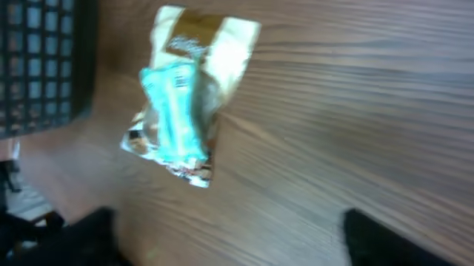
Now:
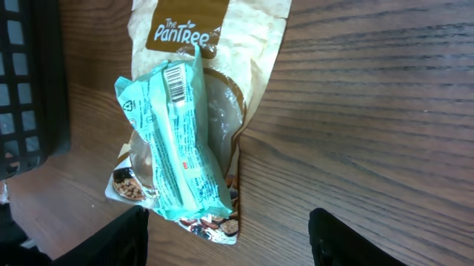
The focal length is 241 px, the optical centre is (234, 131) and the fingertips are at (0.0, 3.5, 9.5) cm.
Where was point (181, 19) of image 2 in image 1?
[187, 36]
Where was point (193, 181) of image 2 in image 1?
[185, 136]
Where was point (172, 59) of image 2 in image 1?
[180, 61]
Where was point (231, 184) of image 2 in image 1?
[208, 144]
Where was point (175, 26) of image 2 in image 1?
[183, 40]
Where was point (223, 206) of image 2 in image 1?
[201, 154]
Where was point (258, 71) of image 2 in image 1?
[233, 75]
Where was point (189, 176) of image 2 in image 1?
[183, 132]
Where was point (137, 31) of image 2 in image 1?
[157, 38]
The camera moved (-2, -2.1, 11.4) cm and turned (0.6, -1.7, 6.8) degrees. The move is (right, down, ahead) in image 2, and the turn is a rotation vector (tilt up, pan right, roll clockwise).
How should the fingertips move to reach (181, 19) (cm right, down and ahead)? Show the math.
Same point in image 1: (187, 36)
Lens distortion: small
Corrected for the turn = (187, 36) rotated by (-0.6, 1.7, -6.8) degrees = (184, 45)
Parallax in y = 45 − 19 = 26 px
Pixels from centre = 45 − 131 = -86 px
Depth = (focal length × move down − pixels from centre × move ahead) / parallax = (241 × (-2.1) − (-86) × 11.4) / 26 = (-506.1 − (-980.4)) / 26 = 474.3 / 26 = 18.2 cm
Right of the camera = (x − centre x) × depth / focal length = (181 − 234) × 18.2 / 241 = -4.0 cm
Down from the camera = (y − centre y) × depth / focal length = (19 − 131) × 18.2 / 241 = -8.5 cm
Offset = (right, down, depth) − fingertips = (-4.0, -8.5, 18.2) − (0.0, 3.5, 9.5) = (-4.0, -12.0, 8.7) cm
Would the fingertips close on that exact spot? no
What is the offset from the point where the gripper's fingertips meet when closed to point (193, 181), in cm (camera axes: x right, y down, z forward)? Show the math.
Same point in image 1: (185, 136)
Lens distortion: small
Corrected for the turn = (185, 136) rotated by (-0.6, 1.7, -6.8) degrees = (193, 144)
Parallax in y = 144 − 181 = -37 px
Pixels from centre = 144 − 131 = 13 px
Depth = (focal length × move down − pixels from centre × move ahead) / parallax = (241 × (-2.1) − 13 × 11.4) / (-37) = (-506.1 − 148.2) / (-37) = -654.3 / (-37) = 17.7 cm
Right of the camera = (x − centre x) × depth / focal length = (193 − 234) × 17.7 / 241 = -3.0 cm
Down from the camera = (y − centre y) × depth / focal length = (181 − 131) × 17.7 / 241 = 3.7 cm
Offset = (right, down, depth) − fingertips = (-3.0, 3.7, 17.7) − (0.0, 3.5, 9.5) = (-3.0, 0.2, 8.2) cm
Would the fingertips close on that exact spot? no
